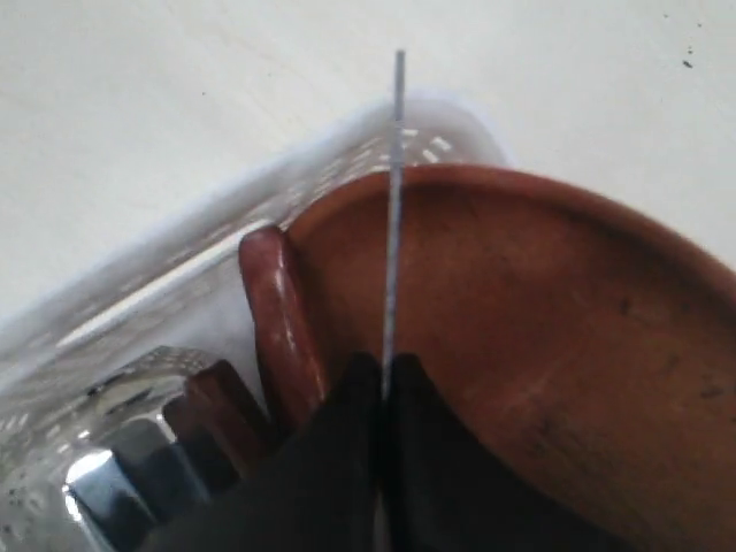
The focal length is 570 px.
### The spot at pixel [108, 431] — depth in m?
0.122 metres.

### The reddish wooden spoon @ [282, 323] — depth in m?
0.125 metres.

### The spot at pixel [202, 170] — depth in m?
0.191 metres.

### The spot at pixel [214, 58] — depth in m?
0.195 metres.

